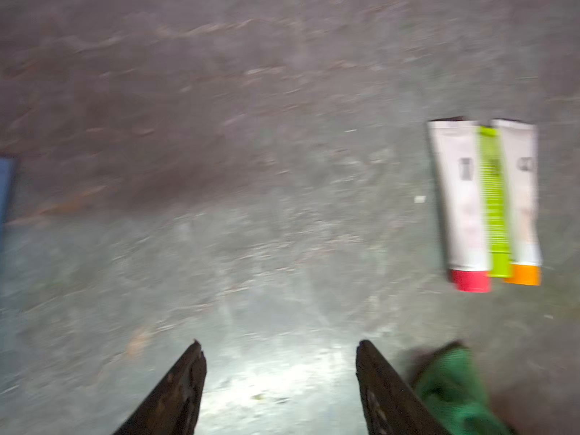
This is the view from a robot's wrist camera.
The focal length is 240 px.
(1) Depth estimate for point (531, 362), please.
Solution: ~30.2 centimeters
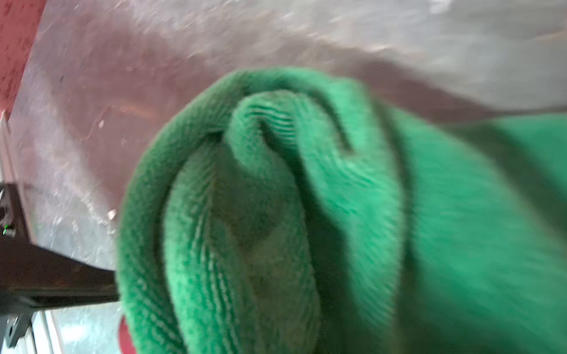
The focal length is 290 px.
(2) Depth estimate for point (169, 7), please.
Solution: ~19.4 centimeters
